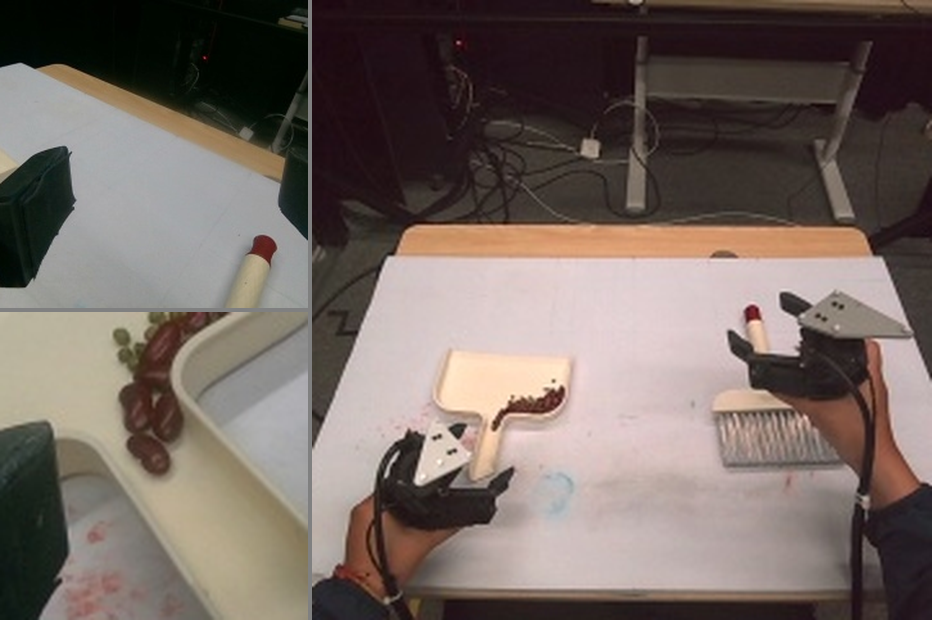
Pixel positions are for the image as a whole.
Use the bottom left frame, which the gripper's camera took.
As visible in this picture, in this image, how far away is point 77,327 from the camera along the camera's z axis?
0.661ft

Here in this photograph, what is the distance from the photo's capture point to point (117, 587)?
0.484ft

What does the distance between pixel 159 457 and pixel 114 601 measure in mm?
38

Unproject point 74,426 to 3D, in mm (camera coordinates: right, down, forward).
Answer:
(-21, -11, 180)

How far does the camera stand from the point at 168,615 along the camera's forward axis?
0.140 metres

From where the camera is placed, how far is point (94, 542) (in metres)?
0.156

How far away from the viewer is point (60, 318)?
206 mm

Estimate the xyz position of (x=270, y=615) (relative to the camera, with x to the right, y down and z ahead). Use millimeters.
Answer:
(26, 33, 132)

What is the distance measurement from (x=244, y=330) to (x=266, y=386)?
0.67 inches

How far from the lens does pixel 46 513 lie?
0.098 m

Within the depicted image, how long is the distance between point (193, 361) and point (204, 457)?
0.97 inches

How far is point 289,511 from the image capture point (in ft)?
0.461

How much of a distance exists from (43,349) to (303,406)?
3.36 inches

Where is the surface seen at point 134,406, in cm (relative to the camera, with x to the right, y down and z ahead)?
(-0.5, -1.6, 17.0)

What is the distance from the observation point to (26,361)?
0.656 ft

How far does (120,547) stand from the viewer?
6.04 inches
